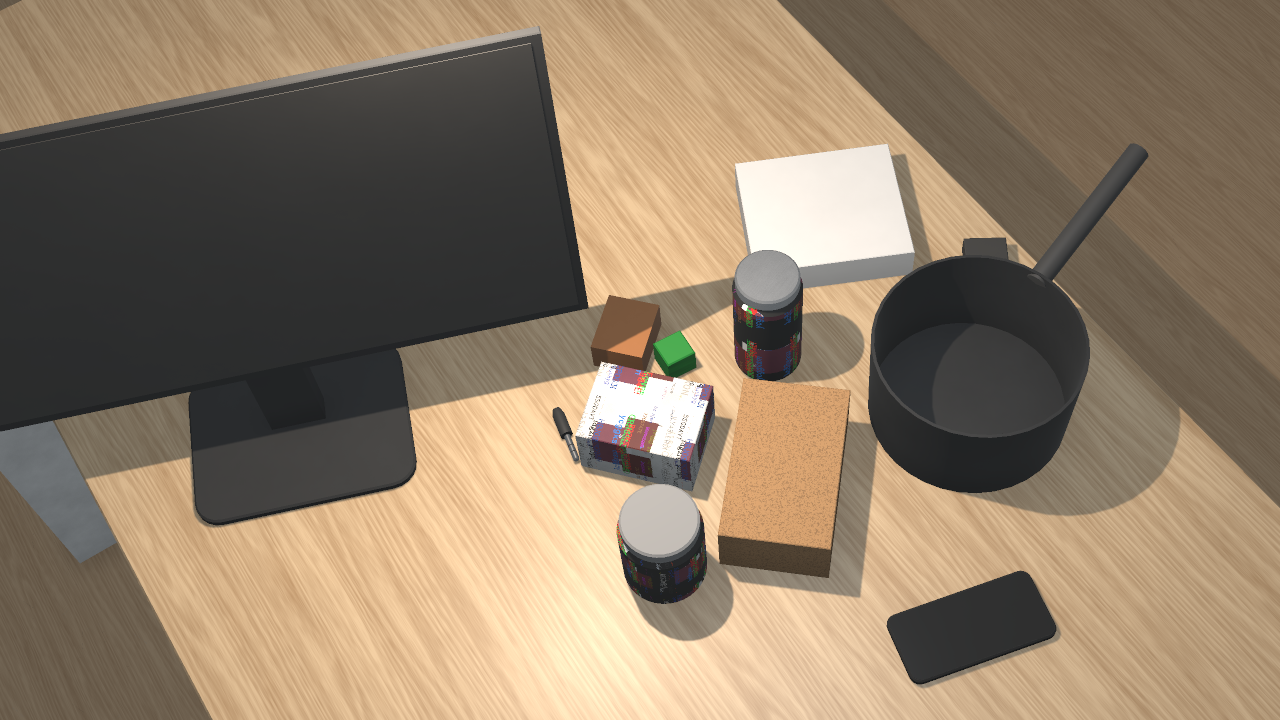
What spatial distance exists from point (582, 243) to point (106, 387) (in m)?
0.515

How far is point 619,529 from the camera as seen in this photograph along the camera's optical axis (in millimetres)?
1452

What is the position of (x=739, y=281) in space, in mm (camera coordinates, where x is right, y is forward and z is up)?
(93, 1531, 74)

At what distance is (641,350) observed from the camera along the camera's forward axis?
162.6cm

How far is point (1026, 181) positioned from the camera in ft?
9.443

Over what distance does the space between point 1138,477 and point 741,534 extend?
0.392 meters

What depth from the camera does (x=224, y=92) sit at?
1223 millimetres

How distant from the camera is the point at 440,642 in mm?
1516

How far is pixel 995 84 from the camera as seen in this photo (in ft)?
9.836

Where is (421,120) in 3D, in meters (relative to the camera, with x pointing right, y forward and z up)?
(-0.172, 1.286, 0.189)

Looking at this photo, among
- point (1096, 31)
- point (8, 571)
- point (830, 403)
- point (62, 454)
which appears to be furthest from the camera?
point (1096, 31)

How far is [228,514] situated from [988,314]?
2.546ft

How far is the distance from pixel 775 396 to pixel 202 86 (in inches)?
31.75

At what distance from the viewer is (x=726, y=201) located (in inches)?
69.30

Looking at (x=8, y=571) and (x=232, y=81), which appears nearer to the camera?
(x=232, y=81)

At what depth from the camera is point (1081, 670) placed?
1.460 m

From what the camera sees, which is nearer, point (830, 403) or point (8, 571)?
point (830, 403)
